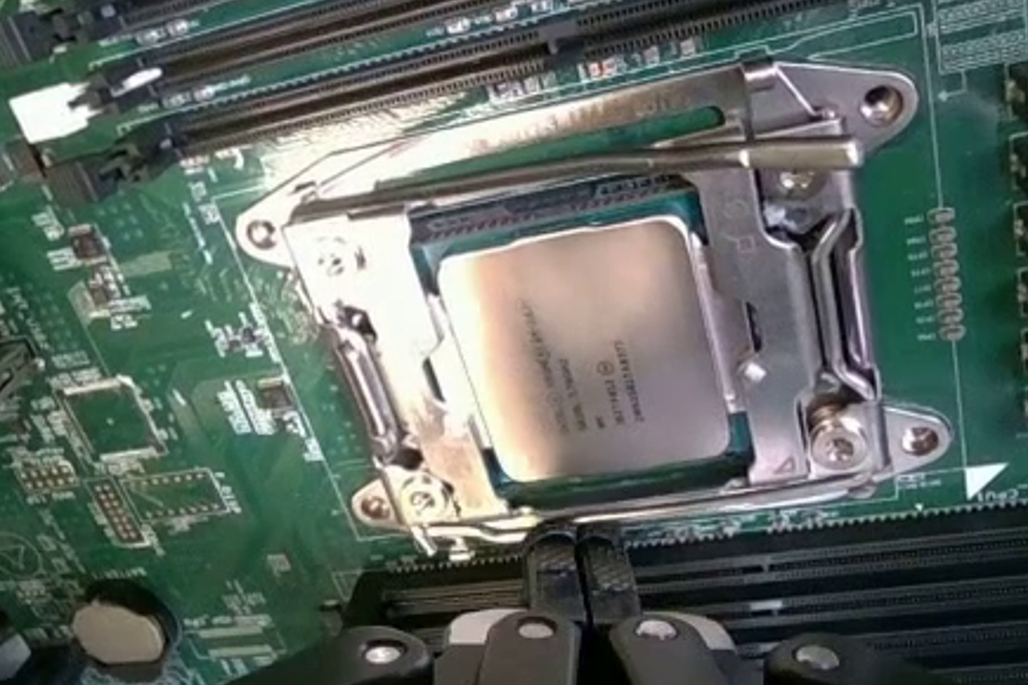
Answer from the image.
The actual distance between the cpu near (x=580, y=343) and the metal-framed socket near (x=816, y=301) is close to 35 millimeters.
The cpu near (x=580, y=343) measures 46 millimeters across.
